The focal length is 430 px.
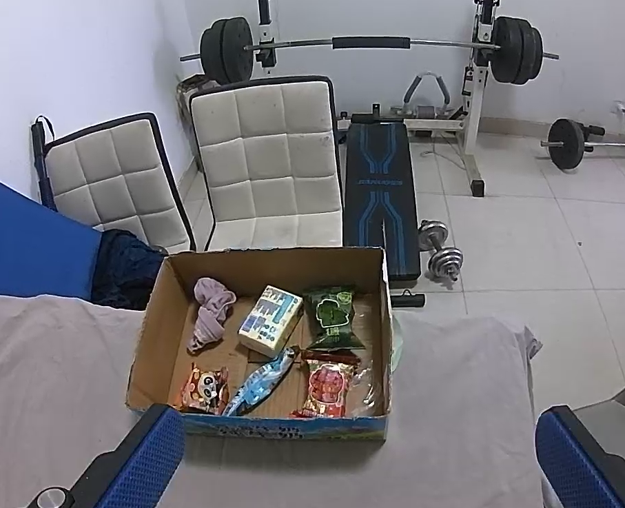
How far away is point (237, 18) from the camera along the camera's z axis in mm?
1643

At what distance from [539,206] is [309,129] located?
1.310m

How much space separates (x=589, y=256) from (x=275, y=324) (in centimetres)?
160.5

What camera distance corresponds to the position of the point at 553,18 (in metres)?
1.642

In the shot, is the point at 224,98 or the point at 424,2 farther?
the point at 424,2

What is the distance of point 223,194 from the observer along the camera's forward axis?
4.046 ft

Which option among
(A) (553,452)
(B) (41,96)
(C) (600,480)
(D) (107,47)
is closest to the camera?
(C) (600,480)

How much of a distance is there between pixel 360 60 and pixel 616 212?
1.507m

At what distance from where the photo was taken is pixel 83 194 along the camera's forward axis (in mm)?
1098

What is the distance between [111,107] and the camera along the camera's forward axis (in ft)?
4.563

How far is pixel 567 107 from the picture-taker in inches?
78.79

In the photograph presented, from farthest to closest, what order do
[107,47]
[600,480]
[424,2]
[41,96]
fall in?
[424,2], [107,47], [41,96], [600,480]

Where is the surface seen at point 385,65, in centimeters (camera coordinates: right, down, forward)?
(34.0, -93.7, 194.6)

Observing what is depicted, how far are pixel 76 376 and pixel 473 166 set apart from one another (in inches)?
75.41

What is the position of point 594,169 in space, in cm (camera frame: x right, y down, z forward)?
(156.9, -50.7, 199.3)

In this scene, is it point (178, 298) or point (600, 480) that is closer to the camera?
point (600, 480)

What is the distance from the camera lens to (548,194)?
6.145ft

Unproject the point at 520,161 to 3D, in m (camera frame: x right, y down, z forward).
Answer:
(1.105, -0.516, 2.066)

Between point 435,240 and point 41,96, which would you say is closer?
point 41,96

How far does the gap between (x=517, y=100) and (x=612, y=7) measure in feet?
2.622

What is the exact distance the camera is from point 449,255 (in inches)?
59.54

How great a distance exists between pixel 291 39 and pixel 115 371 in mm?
1820

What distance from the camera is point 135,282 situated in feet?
3.589
